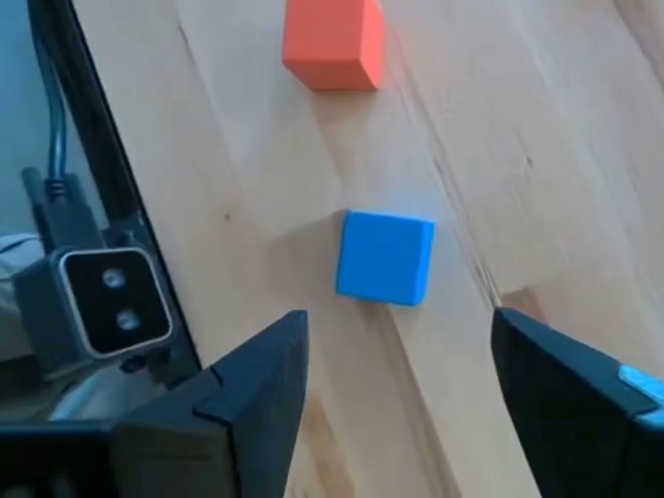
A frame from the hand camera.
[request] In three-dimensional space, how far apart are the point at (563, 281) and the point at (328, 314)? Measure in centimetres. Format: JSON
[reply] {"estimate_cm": 9}
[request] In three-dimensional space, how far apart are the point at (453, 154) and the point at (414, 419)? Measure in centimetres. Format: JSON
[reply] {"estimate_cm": 11}
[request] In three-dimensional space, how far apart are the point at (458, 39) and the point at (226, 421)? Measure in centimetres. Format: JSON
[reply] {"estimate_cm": 17}
